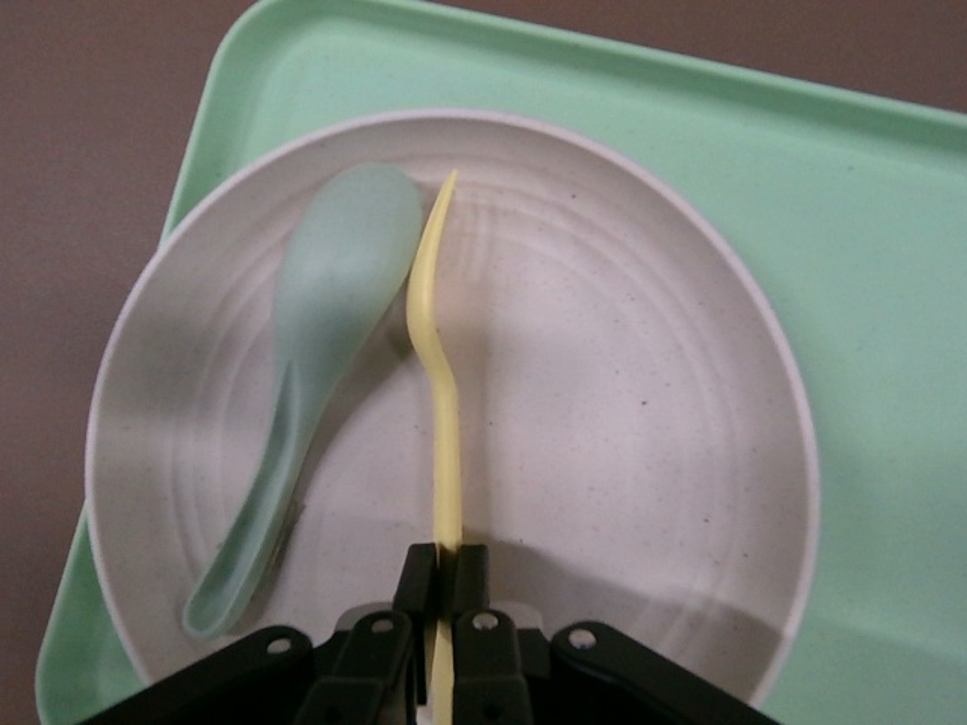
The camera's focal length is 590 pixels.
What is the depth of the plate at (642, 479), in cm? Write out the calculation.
True size: about 18.8 cm
Opposite edges: (96, 387), (809, 412)
Size in pixels = sqrt((809 - 96)^2 + (412 - 387)^2) = 713 px
Distance = focal length * true size / size in pixels = 590 * 18.8 / 713 = 15.6 cm
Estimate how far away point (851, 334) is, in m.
0.16
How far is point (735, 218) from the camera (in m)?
0.16
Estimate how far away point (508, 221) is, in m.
0.17
